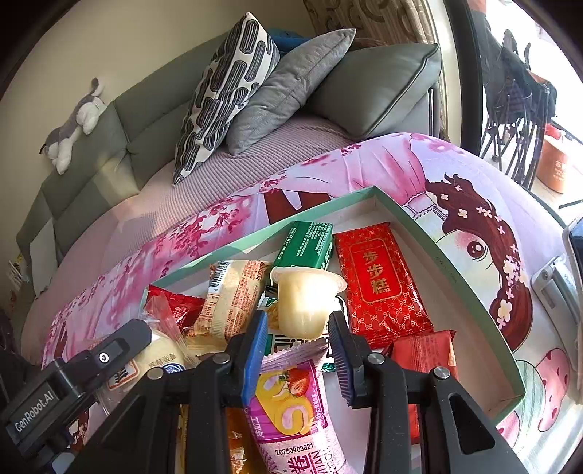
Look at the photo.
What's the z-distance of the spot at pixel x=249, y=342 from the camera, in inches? Roughly 3.5 in.
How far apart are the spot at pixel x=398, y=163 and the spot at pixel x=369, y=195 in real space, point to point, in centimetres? Around 10.7 cm, point to point.
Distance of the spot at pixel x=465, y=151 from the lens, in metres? It's about 0.252 m away.
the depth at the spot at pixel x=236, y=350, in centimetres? I'd estimate 8.6 cm.
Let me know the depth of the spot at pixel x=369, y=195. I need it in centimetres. It's about 21.6 cm away.
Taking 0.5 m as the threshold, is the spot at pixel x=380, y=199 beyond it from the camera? No
